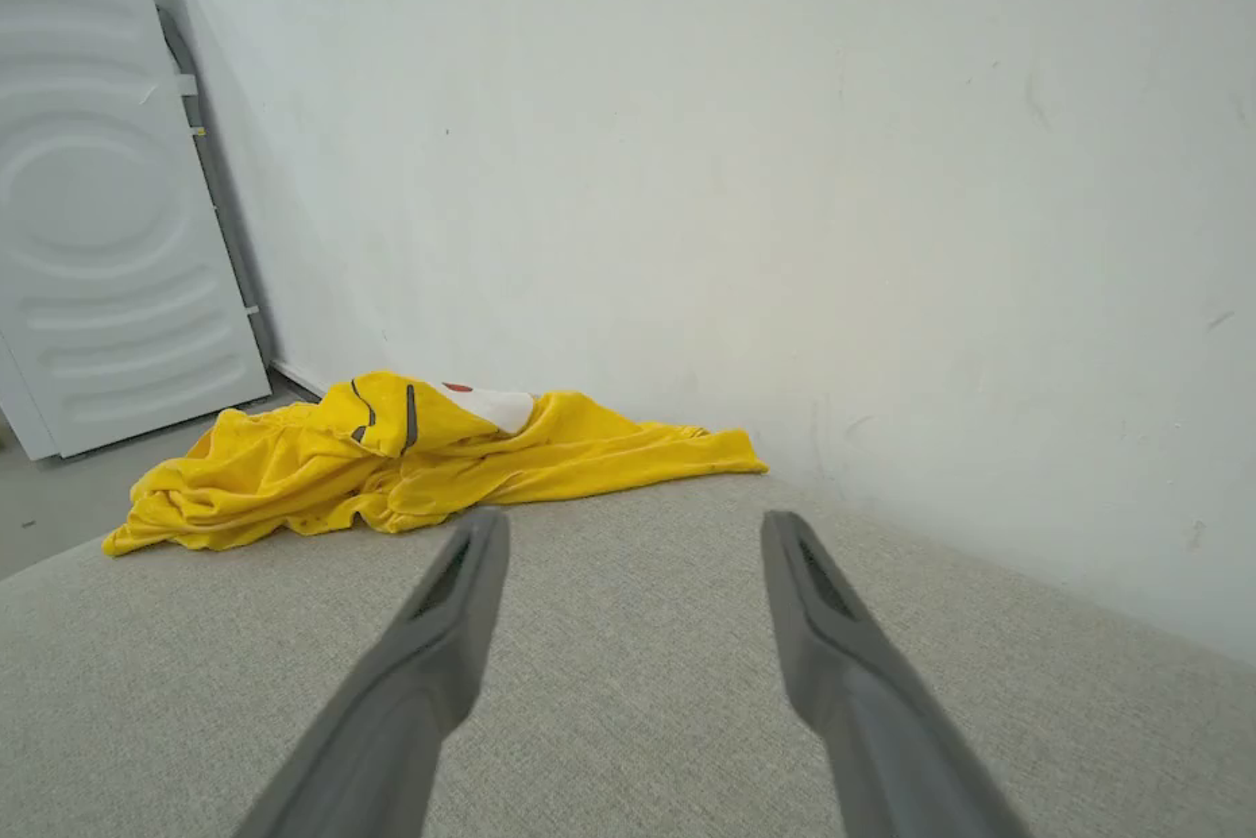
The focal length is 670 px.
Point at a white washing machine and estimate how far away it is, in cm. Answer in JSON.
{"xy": [20, 84], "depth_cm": 110.1}
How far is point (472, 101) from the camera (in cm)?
72.9
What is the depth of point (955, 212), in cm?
41.4
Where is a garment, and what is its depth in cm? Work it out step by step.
Position in the image: (404, 451)
Edge pixels: (422, 381), (436, 522)
Apparent span = √((436 - 422)² + (522 - 381)²) = 142 px
Real span ≈ 8.1 cm
Depth = focal length · real span / apparent span = 670 · 8.1 / 142 = 38.2 cm
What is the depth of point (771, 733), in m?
0.25
